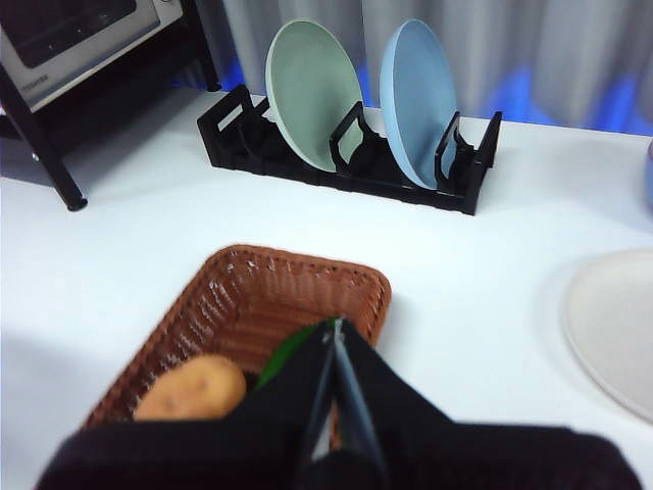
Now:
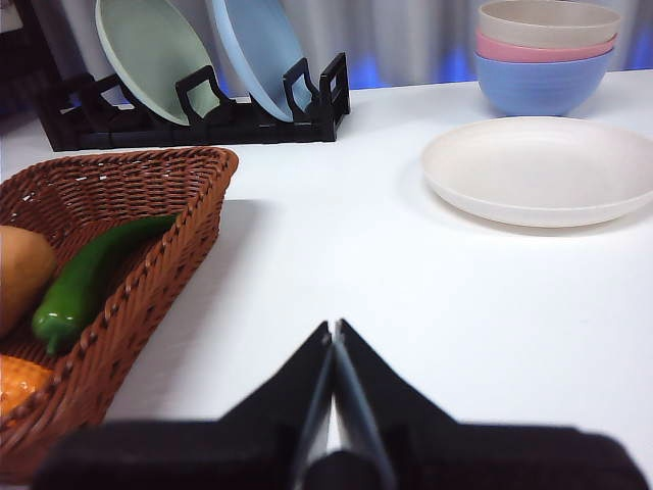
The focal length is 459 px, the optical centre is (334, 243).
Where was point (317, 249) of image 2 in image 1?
[452, 387]
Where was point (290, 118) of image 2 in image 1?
[433, 187]
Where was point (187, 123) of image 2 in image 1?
[334, 169]
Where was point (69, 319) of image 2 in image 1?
hidden
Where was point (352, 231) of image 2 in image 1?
[485, 369]
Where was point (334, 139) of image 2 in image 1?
[474, 212]
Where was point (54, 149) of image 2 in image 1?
[212, 164]
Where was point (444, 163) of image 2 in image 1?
[588, 298]
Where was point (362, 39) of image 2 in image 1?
[522, 70]
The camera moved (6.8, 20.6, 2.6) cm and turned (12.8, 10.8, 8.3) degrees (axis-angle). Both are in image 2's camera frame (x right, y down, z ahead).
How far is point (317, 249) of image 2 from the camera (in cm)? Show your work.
Match in image 1: (452, 387)
Lens distortion: small
With the camera's turn undone = (452, 387) rotated by (-12.8, -10.8, -8.3) degrees = (398, 488)
Disparity in y = 488 - 249 = 239 px
Pixels from centre = 488 - 243 = 245 px
Depth = (focal length * move down - pixels from centre * move ahead) / disparity = (459 * 20.6 - 245 * 2.6) / 239 = (9455.4 - 637) / 239 = 8818.4 / 239 = 36.9 cm
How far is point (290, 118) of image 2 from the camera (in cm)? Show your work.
Match in image 1: (433, 187)
Lens distortion: small
With the camera's turn undone = (433, 187) rotated by (-12.8, -10.8, -8.3) degrees = (343, 283)
Disparity in y = 283 - 118 = 165 px
Pixels from centre = 283 - 243 = 40 px
Depth = (focal length * move down - pixels from centre * move ahead) / disparity = (459 * 20.6 - 40 * 2.6) / 165 = (9455.4 - 104) / 165 = 9351.4 / 165 = 56.7 cm
